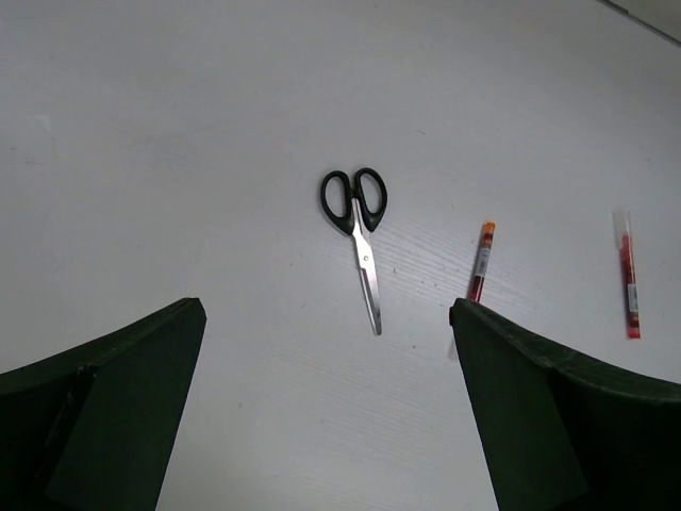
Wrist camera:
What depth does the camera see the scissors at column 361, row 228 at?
39.0 centimetres.
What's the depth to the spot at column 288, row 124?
39.4 centimetres.
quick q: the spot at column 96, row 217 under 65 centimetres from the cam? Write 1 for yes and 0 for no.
1
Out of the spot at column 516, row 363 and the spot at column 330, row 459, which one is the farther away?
The spot at column 330, row 459.
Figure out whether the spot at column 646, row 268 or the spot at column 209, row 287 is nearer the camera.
The spot at column 209, row 287.
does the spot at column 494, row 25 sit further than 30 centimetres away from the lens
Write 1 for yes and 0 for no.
1
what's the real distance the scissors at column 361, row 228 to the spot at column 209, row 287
14.6 centimetres.
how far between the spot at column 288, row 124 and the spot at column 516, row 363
34.7 centimetres.
